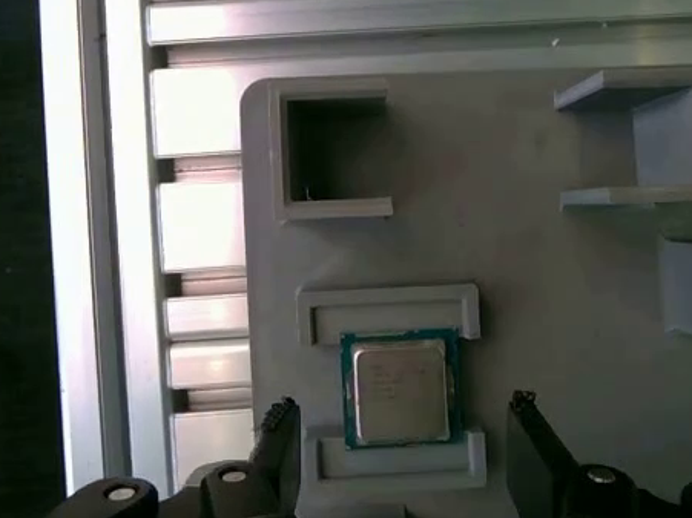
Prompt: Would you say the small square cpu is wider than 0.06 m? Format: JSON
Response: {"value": false}

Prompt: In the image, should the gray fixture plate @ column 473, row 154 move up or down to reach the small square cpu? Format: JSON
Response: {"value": "down"}

